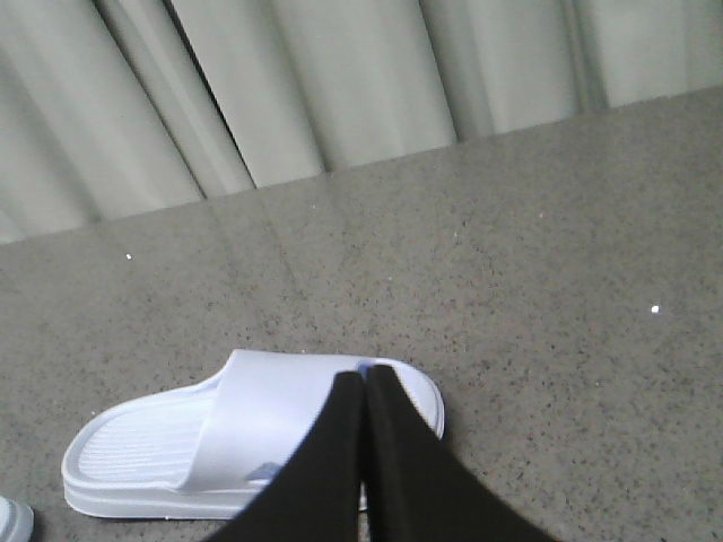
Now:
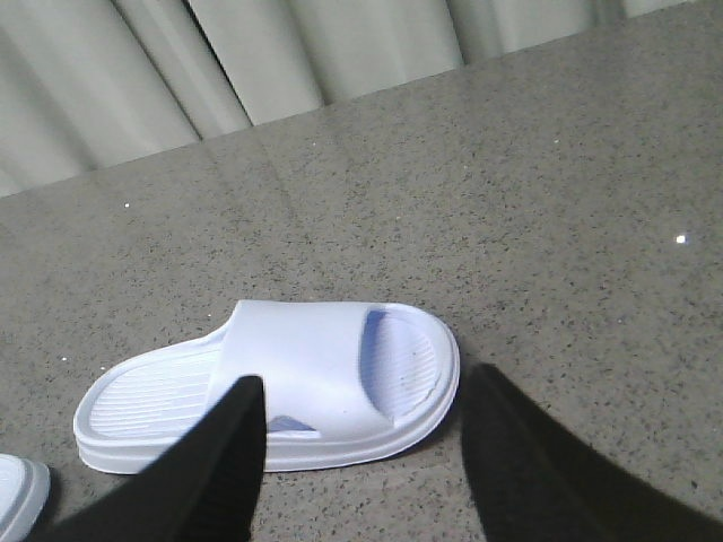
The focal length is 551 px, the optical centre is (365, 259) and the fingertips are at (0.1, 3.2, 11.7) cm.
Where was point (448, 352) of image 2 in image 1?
[433, 407]
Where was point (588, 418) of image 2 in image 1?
[564, 475]
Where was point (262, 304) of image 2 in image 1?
[256, 354]
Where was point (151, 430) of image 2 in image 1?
[140, 474]
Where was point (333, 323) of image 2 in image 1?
[324, 374]
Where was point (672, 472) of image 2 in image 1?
[643, 529]
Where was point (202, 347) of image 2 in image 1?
[195, 394]
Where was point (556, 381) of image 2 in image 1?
[535, 438]
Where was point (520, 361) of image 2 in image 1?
[502, 419]
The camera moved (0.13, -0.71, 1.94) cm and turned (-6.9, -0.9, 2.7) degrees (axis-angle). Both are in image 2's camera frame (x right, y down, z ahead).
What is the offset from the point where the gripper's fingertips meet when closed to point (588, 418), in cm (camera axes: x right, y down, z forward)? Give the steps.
Match in image 1: (564, 475)
Lens distortion: small
Without the rotation = (564, 475) rotated by (6.9, 0.9, -2.7) degrees = (574, 393)
Parallax in y = 393 - 418 = -25 px
Pixels from centre = 393 - 259 = 134 px
Depth = (focal length · move down - pixels from centre · move ahead) / parallax = (551 · (-0.71) - 134 · 1.94) / (-25) = (-391.21 - 259.96) / (-25) = -651.17 / (-25) = 26.0 cm
Right of the camera ≈ 10.4 cm
Down from the camera ≈ 7.4 cm
Offset = (right, down, depth) - fingertips = (10.4, 7.4, 26.0) - (0.1, 3.2, 11.7) = (10.3, 4.2, 14.3) cm
Between the fingers? no
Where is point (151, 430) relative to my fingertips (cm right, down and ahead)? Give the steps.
Match in image 1: (140, 474)
Lens distortion: small
Without the rotation = (140, 474) rotated by (6.9, 0.9, -2.7) degrees = (167, 409)
Parallax in y = 409 - 430 = -21 px
Pixels from centre = 409 - 259 = 150 px
Depth = (focal length · move down - pixels from centre · move ahead) / parallax = (551 · (-0.71) - 150 · 1.94) / (-21) = (-391.21 - 291) / (-21) = -682.21 / (-21) = 32.5 cm
Right of the camera = (x - centre x) · depth / focal length = (151 - 365) · 32.5 / 551 = -12.6 cm
Down from the camera = (y - centre y) · depth / focal length = (430 - 259) · 32.5 / 551 = 10.1 cm
Offset = (right, down, depth) - fingertips = (-12.6, 10.1, 32.5) - (0.1, 3.2, 11.7) = (-12.7, 6.9, 20.8) cm
Between the fingers? no
